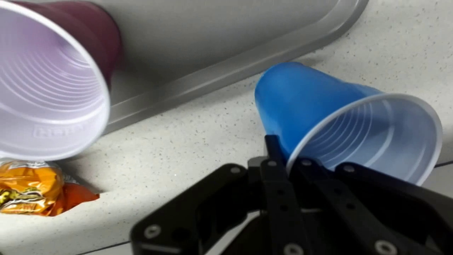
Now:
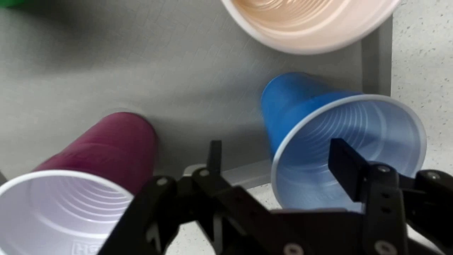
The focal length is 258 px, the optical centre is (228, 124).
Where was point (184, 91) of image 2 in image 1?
out of view
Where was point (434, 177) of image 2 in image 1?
on the gripper
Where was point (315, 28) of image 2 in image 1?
out of view
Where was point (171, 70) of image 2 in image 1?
out of view
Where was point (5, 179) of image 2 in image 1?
out of view
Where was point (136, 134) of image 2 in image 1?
[88, 12]
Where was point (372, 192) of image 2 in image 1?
on the gripper
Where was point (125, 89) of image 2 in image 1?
out of view
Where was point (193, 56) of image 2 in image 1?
out of view
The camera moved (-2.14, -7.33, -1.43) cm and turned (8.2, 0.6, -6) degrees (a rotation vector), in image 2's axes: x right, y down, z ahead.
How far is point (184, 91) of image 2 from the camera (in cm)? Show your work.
Match in image 1: out of view, so can't triangulate
Depth by eye ~ 24.6 cm
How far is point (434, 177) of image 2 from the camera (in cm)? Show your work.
Match in image 1: it moves with the camera, so can't triangulate
Depth by eye ~ 11.4 cm
